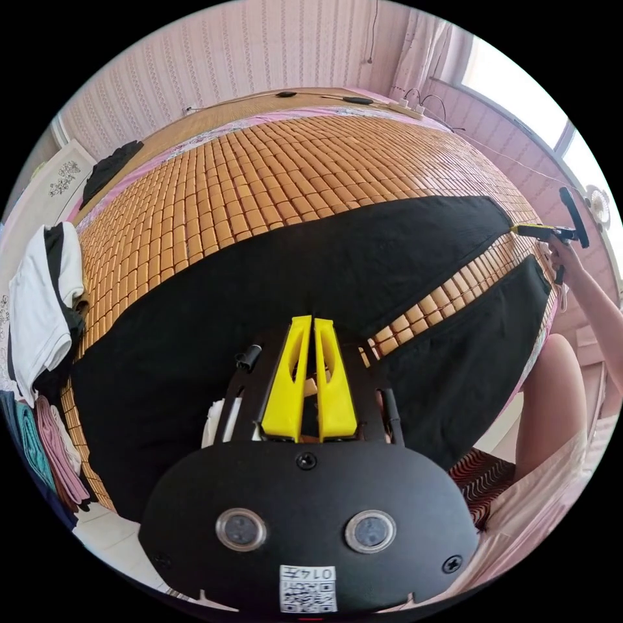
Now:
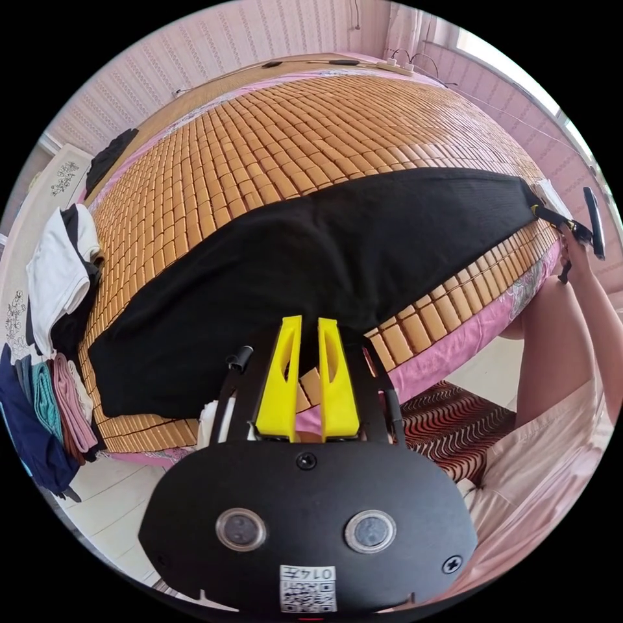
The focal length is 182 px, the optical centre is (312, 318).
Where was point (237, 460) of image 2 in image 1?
on the gripper
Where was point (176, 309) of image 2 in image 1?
[191, 417]
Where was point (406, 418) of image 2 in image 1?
hidden
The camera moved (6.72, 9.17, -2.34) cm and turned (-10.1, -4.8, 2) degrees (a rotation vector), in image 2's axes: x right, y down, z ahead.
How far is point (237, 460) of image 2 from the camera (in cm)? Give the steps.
In image 1: it moves with the camera, so can't triangulate
Estimated depth: about 4.4 cm
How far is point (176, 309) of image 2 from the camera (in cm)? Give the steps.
In image 1: (191, 417)
Lens distortion: too large to triangulate
Estimated depth: about 20.3 cm
